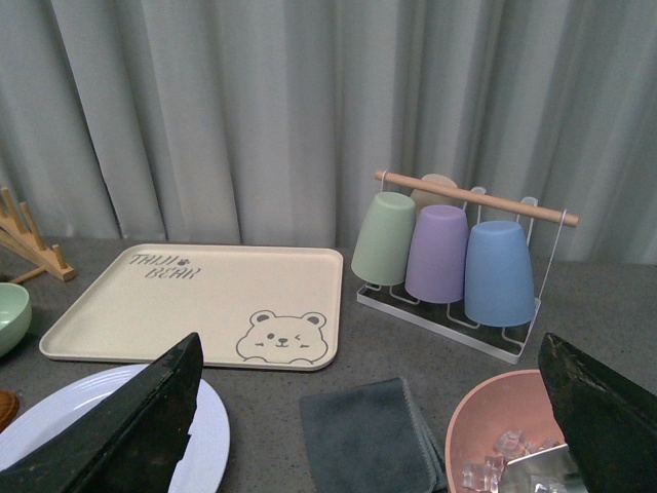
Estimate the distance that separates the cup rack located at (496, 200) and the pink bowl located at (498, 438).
26.8 centimeters
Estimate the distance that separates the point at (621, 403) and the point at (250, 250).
67.5 centimeters
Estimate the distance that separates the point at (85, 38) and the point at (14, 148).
27.3 centimeters
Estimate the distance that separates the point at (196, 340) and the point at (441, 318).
50.3 centimeters
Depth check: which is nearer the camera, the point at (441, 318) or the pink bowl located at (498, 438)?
the pink bowl located at (498, 438)
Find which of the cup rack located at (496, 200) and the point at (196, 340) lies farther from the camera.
the cup rack located at (496, 200)
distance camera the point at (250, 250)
72.1 centimeters
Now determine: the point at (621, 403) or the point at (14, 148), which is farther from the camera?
the point at (14, 148)
